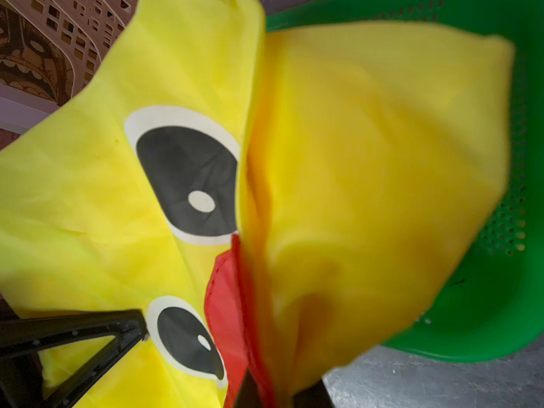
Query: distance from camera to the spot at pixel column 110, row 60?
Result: roughly 10.9 centimeters
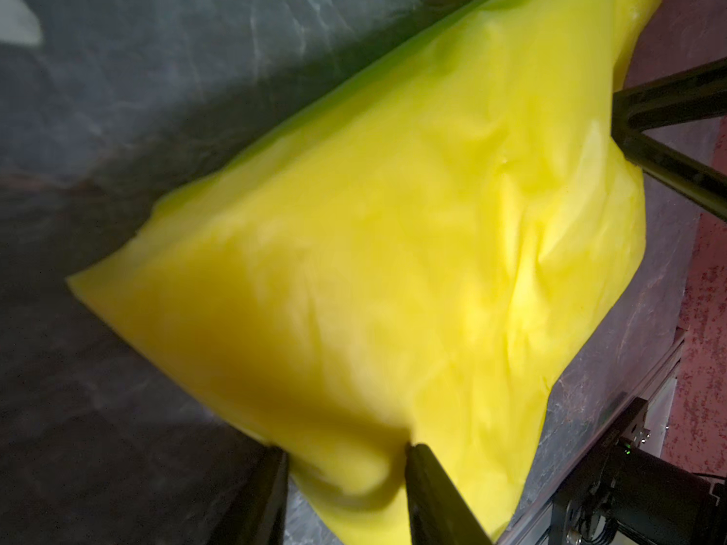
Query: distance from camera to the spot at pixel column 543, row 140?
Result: roughly 10.9 centimeters
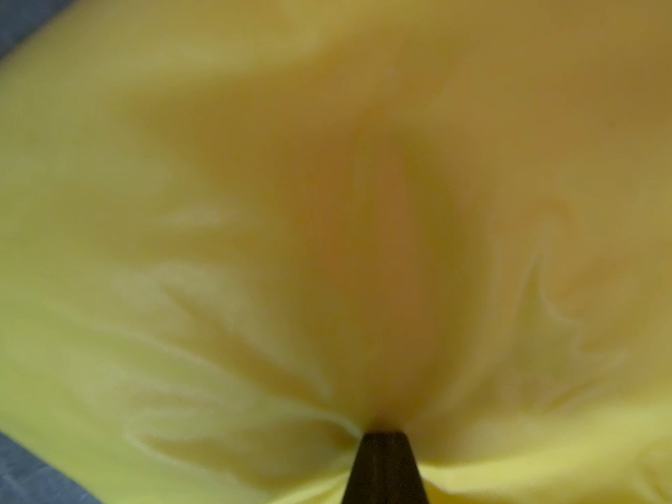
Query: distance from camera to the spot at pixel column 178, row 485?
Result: roughly 10.1 centimeters
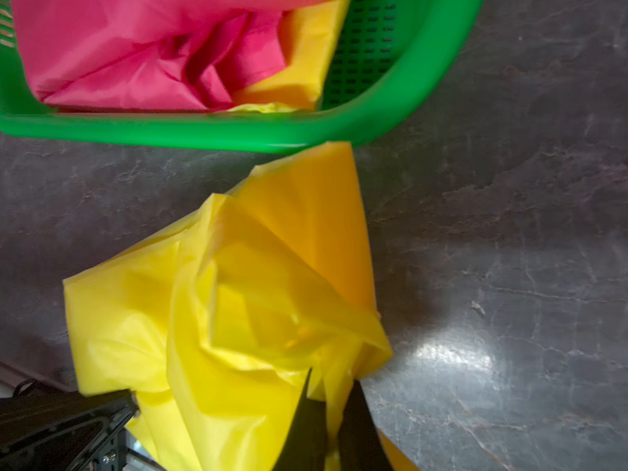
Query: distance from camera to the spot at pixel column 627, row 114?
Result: roughly 13.8 centimeters
